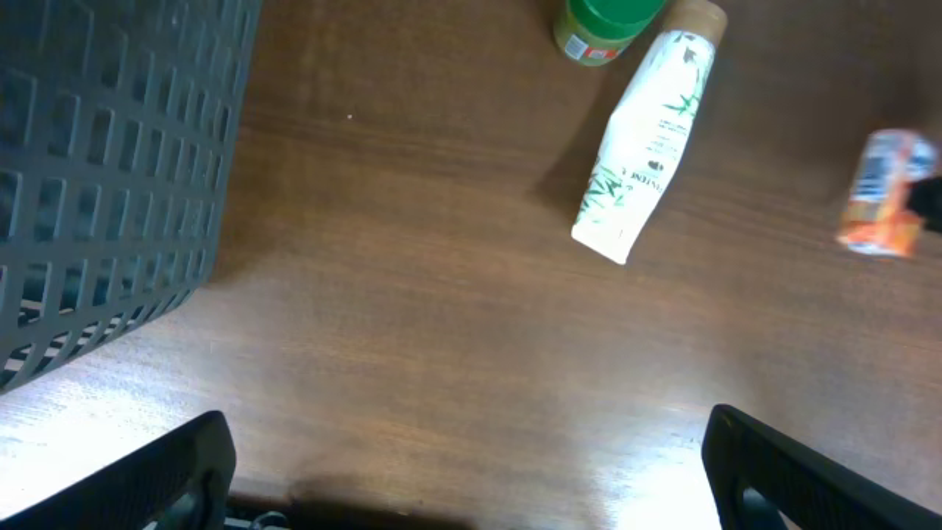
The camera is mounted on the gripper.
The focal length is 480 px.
Should you shift left or right to be lined up with the tube at [655, 111]?
A. right
B. left
A
how far is the tube at [655, 111] in front of gripper along the direction its pointing
A. 135.9 cm
B. 33.1 cm
C. 67.1 cm
D. 275.4 cm
B
In the image seen by the wrist camera, must the arm shift upward or downward to aim at the tube at [655, 111]?
A. up
B. down
A
